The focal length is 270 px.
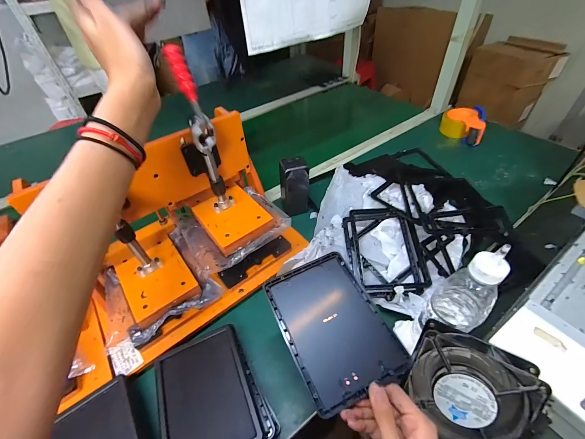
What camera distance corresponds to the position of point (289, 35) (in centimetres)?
50.7

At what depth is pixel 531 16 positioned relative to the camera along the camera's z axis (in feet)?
5.20

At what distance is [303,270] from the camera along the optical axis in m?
0.38

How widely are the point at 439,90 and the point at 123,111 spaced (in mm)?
967

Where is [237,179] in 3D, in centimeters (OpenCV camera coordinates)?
(-11.8, -8.7, 58.8)

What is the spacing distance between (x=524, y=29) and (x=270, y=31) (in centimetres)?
202.5

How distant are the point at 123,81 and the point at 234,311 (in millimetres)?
370

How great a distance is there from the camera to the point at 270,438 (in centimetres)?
34.4

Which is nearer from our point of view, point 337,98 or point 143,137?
point 143,137

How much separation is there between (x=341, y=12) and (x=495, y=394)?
2.143 ft

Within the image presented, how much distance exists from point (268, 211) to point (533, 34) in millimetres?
2151

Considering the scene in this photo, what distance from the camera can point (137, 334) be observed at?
421mm

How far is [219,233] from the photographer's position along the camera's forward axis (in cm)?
46.3

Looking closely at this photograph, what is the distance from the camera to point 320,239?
54.2 cm

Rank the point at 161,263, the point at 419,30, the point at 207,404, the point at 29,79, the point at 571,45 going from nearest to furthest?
the point at 207,404 < the point at 161,263 < the point at 571,45 < the point at 29,79 < the point at 419,30

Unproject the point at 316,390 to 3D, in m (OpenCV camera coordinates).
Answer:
(0.025, 0.180, 0.288)

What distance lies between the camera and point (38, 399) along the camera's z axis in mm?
167

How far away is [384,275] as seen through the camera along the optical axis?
49.7cm

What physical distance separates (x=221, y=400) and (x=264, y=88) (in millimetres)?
1242

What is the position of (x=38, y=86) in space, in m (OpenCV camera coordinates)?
(-1.746, -0.915, 1.874)

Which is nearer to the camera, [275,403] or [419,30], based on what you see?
[275,403]

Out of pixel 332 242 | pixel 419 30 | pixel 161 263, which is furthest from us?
pixel 419 30

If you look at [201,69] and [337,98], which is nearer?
[337,98]
